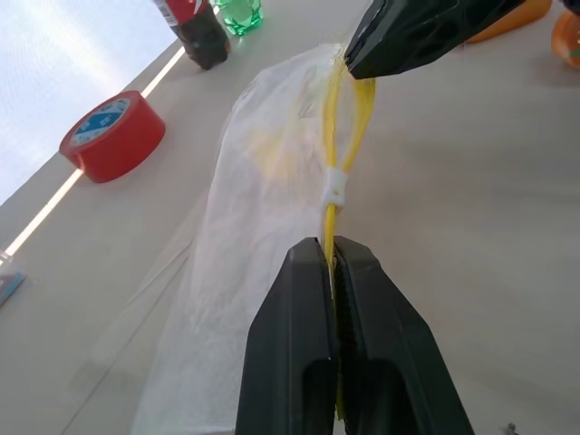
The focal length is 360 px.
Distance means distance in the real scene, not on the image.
If I drew a straight line from the spot at pixel x=107, y=337 to the spot at pixel x=115, y=137, how long would it be? Roughly is fine. 227 mm
The spot at pixel x=115, y=137 or the spot at pixel x=155, y=266: which one is nearer the camera? the spot at pixel x=155, y=266
the depth at the spot at pixel x=129, y=44? Roughly is fine. 751 mm
How distant is the spot at pixel x=129, y=44 from the spot at pixel x=155, y=266? Roughly is fine. 679 mm
Which is closer: the spot at pixel x=107, y=337, the spot at pixel x=3, y=283? the spot at pixel x=107, y=337
